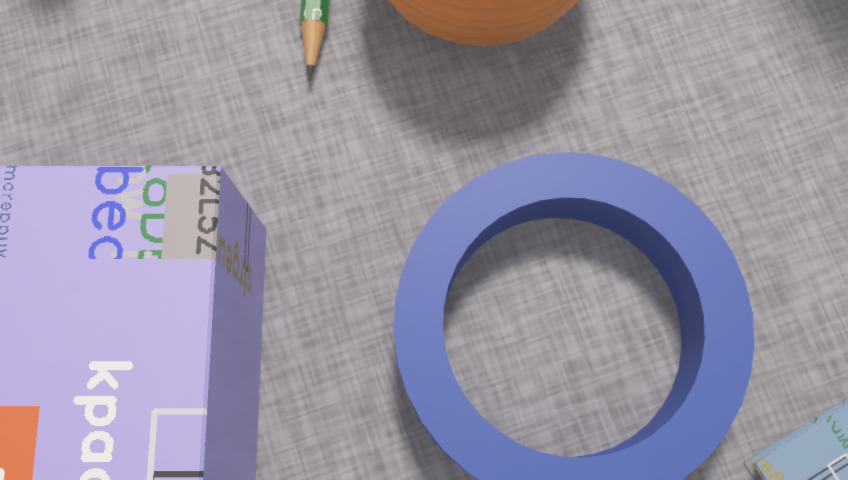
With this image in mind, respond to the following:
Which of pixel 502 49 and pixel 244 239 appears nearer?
pixel 244 239

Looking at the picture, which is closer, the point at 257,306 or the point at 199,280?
the point at 199,280

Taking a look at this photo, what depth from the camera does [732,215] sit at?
0.285 meters

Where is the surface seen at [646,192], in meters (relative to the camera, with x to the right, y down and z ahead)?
(0.067, -0.014, 0.262)

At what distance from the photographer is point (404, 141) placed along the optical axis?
0.291m

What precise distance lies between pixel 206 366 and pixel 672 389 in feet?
0.473

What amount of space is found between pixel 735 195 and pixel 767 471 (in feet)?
0.290

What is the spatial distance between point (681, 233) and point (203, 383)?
14.4 cm

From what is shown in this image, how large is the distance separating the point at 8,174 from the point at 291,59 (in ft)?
0.357

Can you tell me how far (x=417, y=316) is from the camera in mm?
253

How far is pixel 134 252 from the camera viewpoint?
214mm

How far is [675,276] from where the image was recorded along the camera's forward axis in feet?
0.881

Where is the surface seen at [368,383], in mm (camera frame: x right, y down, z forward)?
(-17, 45, 272)

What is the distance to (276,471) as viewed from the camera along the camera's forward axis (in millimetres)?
266

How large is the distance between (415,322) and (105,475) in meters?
0.093

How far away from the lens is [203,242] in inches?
8.45

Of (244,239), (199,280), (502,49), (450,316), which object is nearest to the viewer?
(199,280)

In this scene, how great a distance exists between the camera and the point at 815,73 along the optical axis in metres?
0.296

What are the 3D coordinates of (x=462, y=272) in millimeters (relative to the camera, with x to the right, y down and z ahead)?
(12, 10, 280)

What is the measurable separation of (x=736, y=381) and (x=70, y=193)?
18.8 centimetres

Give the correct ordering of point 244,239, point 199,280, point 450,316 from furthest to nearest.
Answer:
1. point 450,316
2. point 244,239
3. point 199,280

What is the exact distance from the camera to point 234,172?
11.36 inches
